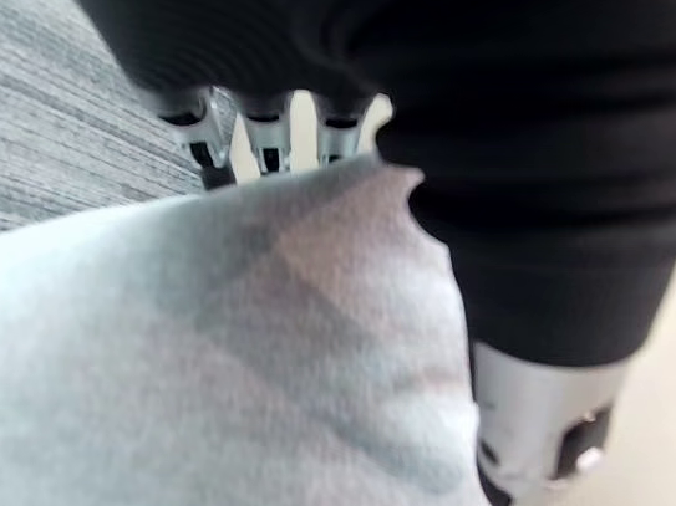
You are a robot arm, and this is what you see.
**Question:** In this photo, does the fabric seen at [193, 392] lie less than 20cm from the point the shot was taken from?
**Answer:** yes

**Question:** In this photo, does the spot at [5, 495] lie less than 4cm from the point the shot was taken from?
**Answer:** no

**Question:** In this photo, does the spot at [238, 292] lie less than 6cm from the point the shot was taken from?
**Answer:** no

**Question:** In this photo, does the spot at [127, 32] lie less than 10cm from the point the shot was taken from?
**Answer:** yes

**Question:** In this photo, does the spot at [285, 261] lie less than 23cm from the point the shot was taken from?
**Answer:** yes

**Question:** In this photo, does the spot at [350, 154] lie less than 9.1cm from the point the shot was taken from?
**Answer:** no

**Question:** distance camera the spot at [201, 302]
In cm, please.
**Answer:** 12.4cm

